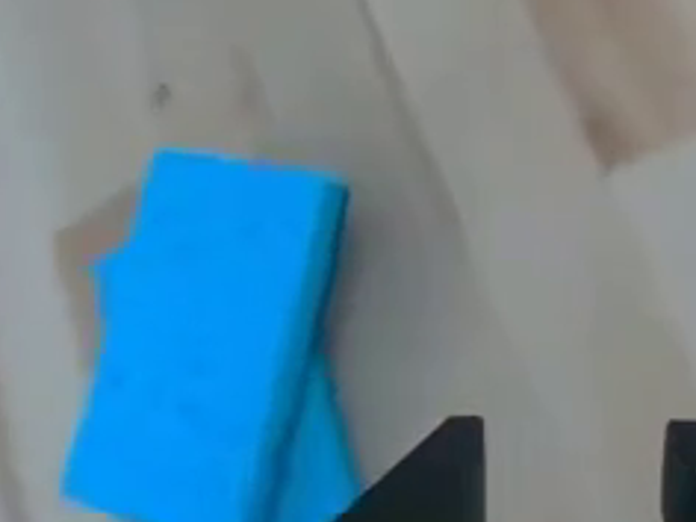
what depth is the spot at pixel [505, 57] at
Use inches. approximately 11.0 in
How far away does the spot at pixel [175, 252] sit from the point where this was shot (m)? approximately 0.265 m
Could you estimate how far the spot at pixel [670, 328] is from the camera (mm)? approximately 243 mm
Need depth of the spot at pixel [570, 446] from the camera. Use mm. approximately 249 mm
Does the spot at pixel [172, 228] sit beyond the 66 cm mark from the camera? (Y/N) N
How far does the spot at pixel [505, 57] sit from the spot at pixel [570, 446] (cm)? approximately 11.5 cm
